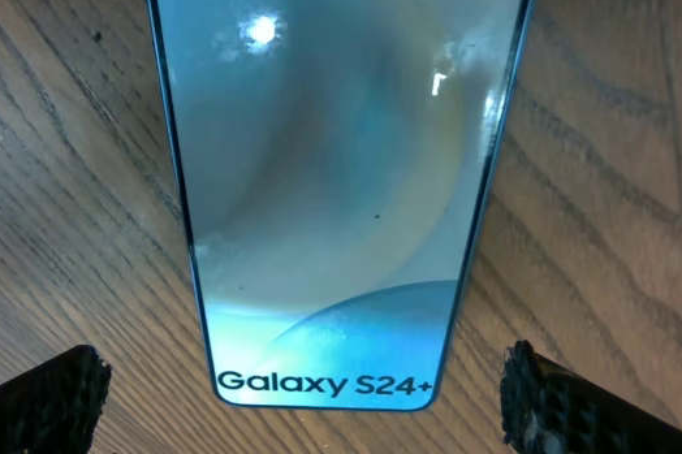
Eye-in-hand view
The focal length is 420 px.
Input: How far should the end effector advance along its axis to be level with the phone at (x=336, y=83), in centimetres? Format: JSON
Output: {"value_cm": 2.2}
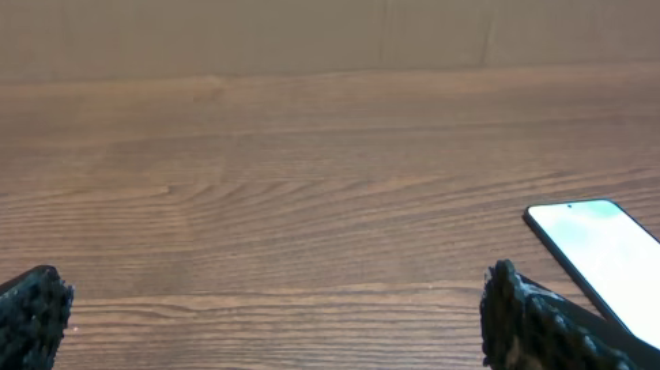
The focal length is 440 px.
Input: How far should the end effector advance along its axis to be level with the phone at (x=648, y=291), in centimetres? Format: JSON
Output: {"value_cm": 13.8}
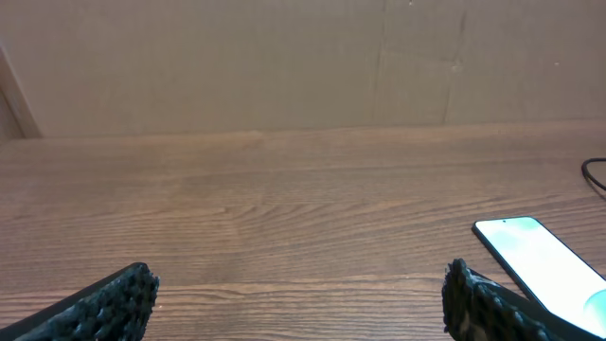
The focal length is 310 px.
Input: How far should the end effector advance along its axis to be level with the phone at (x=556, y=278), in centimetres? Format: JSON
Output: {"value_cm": 14.1}
